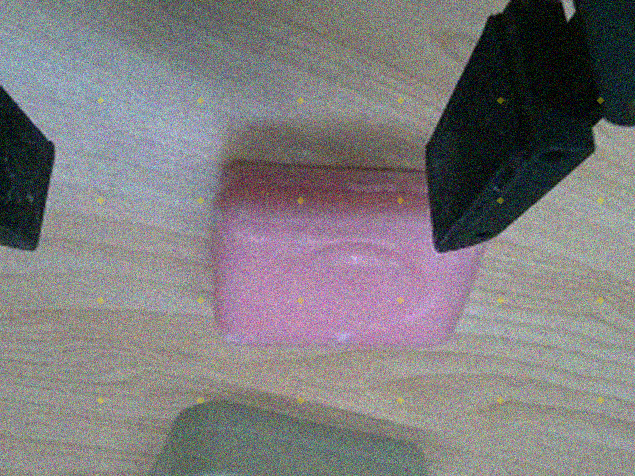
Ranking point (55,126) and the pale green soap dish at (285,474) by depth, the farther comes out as the pale green soap dish at (285,474).
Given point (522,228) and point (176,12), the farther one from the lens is point (522,228).
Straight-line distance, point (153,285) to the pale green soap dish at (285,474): 9.1 cm.
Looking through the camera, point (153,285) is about 16.9 cm away.
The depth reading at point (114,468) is 22.2 cm.
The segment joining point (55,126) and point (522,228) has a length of 15.1 cm.
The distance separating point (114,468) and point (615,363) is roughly 22.6 cm.
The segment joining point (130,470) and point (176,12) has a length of 20.1 cm.
